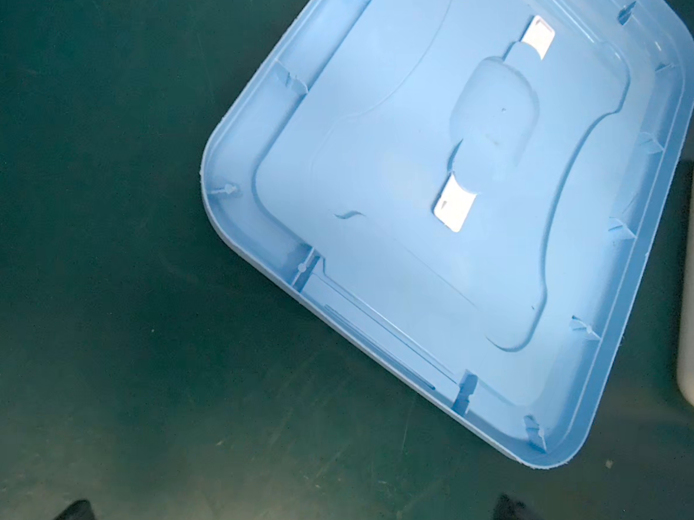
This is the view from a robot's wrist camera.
Question: Figure out the distance from the fingertips to the blue lid.
[A] 189 mm [B] 99 mm
Answer: [A] 189 mm

